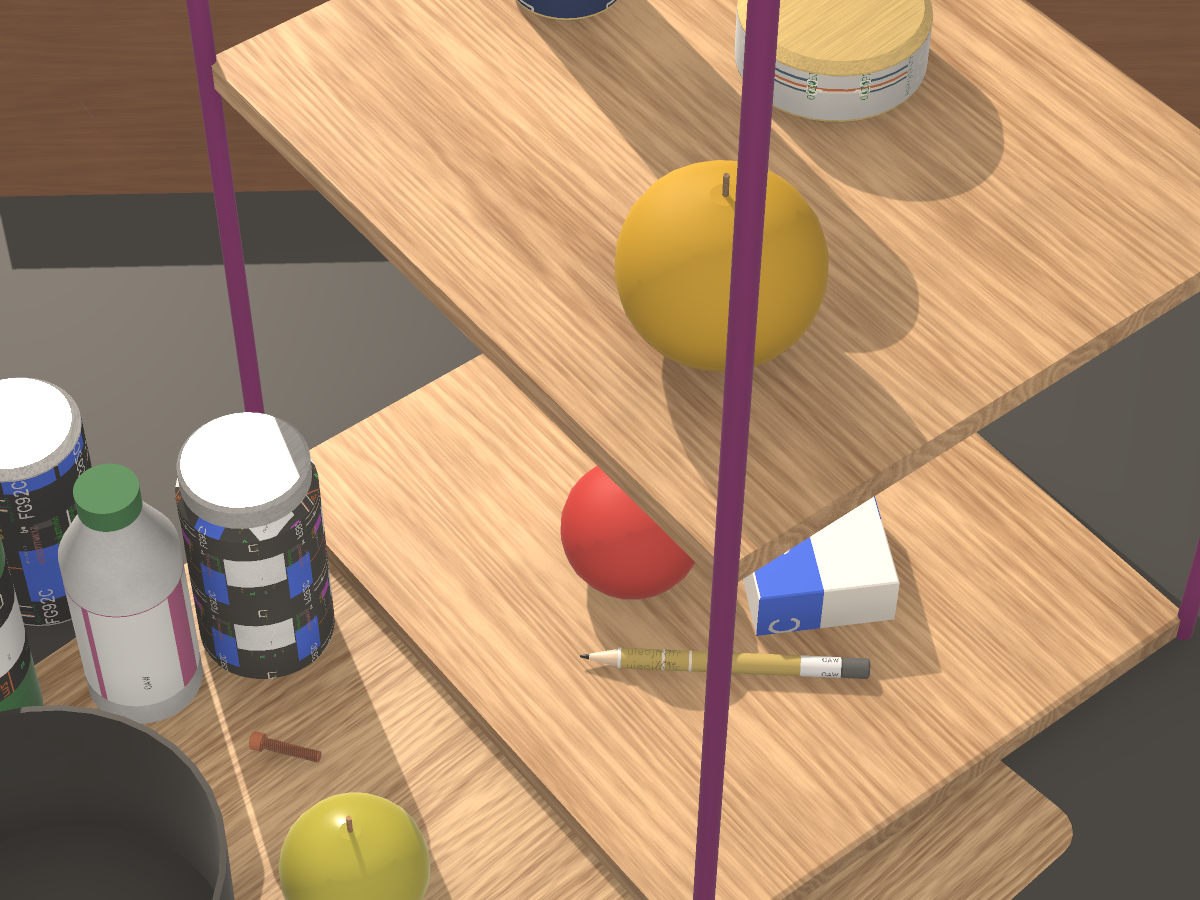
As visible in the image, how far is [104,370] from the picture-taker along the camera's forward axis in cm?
147.1

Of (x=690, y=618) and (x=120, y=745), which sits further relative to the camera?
(x=690, y=618)

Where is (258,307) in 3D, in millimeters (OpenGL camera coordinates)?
(-191, 80, -1503)

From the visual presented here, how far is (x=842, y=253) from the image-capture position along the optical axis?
1.11 metres

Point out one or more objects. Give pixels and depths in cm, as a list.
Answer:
- can [845, 56]: 113.8 cm
- jar [255, 545]: 124.9 cm

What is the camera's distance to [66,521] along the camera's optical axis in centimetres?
130.4

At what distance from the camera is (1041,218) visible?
112.5 centimetres

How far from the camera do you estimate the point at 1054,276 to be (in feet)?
3.62

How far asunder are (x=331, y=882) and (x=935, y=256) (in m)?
0.39

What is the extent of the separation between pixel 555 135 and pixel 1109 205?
0.24m

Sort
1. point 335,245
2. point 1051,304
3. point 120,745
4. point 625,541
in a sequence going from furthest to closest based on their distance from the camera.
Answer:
point 335,245 > point 625,541 > point 120,745 > point 1051,304

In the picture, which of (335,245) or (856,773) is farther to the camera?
(335,245)

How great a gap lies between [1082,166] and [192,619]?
47.9 centimetres

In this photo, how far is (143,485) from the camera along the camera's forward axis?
55.82 inches

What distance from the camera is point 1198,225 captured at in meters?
1.12

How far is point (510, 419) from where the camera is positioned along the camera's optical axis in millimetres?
1431

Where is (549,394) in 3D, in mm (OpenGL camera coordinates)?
(-20, 22, -1059)

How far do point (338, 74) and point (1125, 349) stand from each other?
0.52 m
